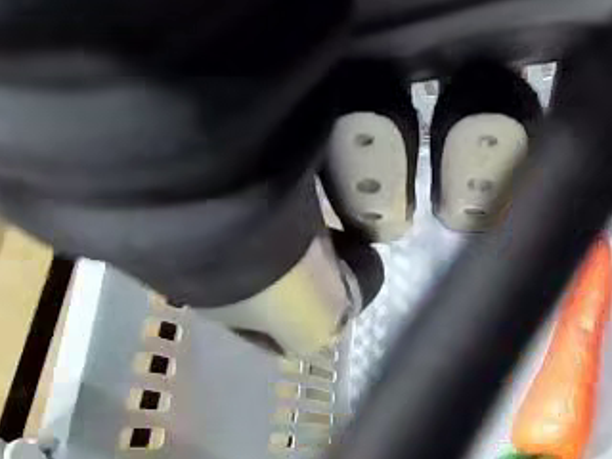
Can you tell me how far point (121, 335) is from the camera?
0.619 ft

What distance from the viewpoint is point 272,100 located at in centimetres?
6.1

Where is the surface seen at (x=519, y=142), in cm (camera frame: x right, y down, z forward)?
(3.1, -1.3, 8.3)

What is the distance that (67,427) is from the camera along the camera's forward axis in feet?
0.55

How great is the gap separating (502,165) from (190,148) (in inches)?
1.96

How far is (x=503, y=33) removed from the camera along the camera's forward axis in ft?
0.24

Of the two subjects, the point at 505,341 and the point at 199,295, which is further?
the point at 199,295

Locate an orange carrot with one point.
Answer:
(574, 366)

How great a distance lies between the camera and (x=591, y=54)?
68 millimetres

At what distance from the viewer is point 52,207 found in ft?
0.22

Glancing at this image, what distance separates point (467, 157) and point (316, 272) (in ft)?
0.10

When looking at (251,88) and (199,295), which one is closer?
(251,88)

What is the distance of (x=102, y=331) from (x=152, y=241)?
12.5 centimetres

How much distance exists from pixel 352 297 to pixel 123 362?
109mm

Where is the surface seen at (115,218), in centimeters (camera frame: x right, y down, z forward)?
(-2.1, -0.1, 6.8)

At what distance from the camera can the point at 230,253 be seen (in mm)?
72

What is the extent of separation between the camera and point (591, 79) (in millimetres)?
66
